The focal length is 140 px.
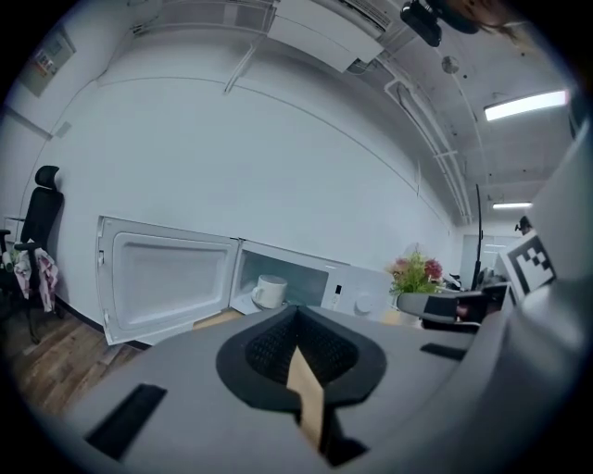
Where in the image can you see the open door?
(167, 282)

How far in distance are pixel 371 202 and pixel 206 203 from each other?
1385 millimetres

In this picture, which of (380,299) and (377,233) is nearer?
(380,299)

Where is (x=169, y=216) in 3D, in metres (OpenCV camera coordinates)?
(-0.756, -0.124, 0.656)

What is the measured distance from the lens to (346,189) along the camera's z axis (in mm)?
1139

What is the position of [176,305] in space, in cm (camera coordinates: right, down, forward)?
(-29.1, 16.6, 25.7)

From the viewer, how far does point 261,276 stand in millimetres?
456

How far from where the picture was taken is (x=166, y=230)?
8.58 inches

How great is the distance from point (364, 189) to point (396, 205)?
588 millimetres

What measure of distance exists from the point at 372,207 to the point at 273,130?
1121 millimetres

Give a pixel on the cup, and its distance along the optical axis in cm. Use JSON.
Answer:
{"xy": [271, 291], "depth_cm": 41.1}

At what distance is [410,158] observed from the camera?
1687 mm

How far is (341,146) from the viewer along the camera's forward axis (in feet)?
3.69

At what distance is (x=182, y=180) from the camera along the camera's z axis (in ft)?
2.22

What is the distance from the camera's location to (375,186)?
129.7cm

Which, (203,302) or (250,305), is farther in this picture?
(250,305)

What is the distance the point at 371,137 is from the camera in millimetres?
1302

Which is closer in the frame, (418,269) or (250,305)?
(418,269)

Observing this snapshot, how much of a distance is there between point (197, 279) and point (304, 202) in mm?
824
